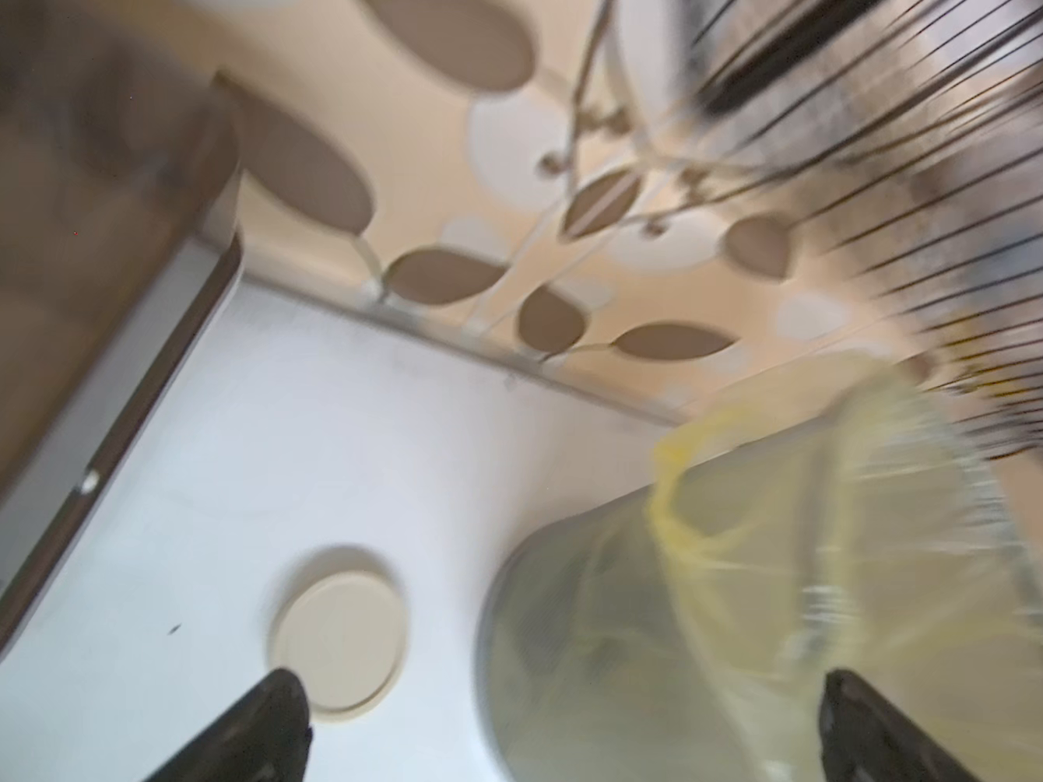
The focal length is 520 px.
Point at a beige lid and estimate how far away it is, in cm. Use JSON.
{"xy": [341, 629], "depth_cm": 33.1}
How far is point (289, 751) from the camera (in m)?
0.088
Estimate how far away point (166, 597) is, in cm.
28.4
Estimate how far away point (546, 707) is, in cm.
30.3
